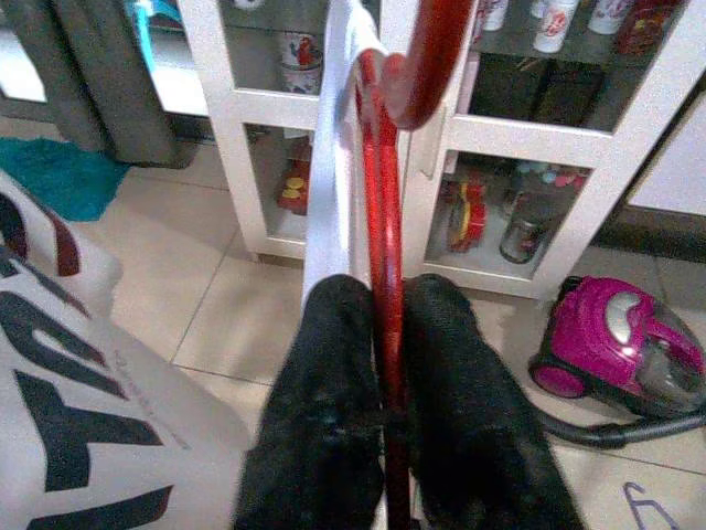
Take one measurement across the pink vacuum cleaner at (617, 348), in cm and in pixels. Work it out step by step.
True size ~ 31.0 cm
Edges: (617, 281), (617, 446)
Apparent size = 446 - 281 = 165 px
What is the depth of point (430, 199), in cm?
80.9
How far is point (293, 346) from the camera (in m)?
0.072
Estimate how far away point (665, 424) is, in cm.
83.6
